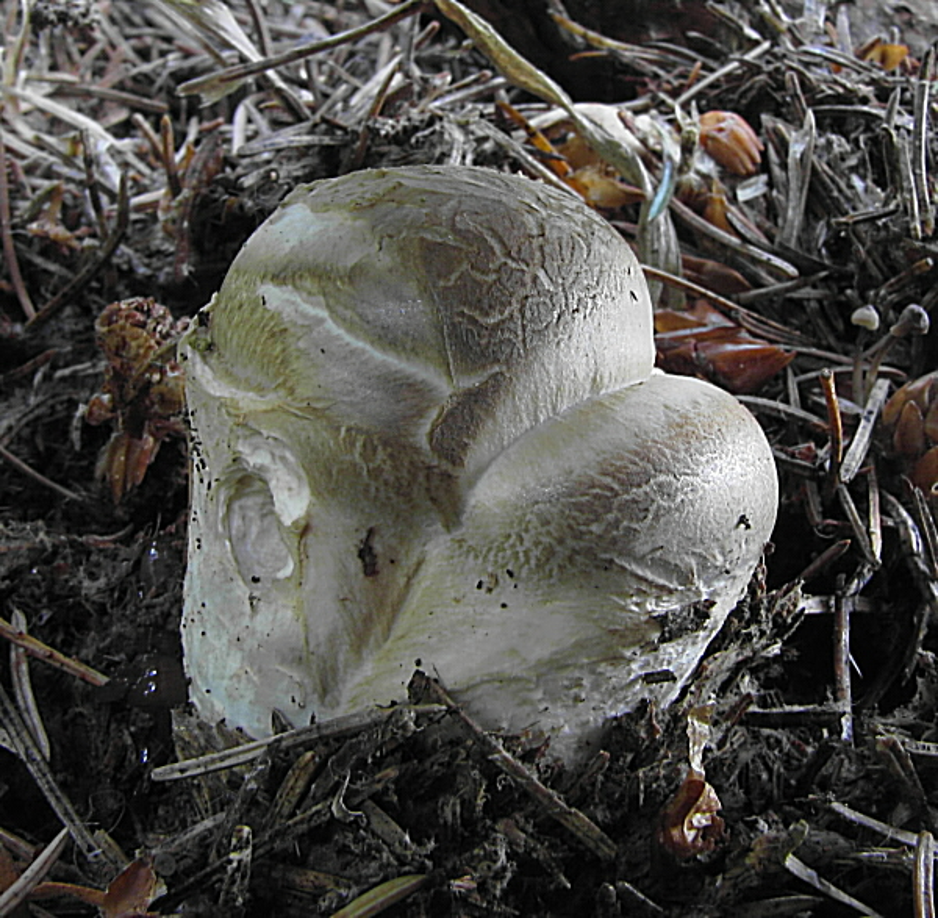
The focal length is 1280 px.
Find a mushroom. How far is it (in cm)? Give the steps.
Location: (454, 466)
Endpoints: (200, 316), (721, 621)
Apparent size = sqrt((721 - 200)^2 + (621 - 316)^2) = 604 px
Actual size: about 8.0 cm
Depth = focal length * actual size / apparent size = 1280 * 8.0 / 604 = 17.0 cm
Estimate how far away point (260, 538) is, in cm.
17.9
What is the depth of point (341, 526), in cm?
16.8
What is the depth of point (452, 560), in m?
0.168
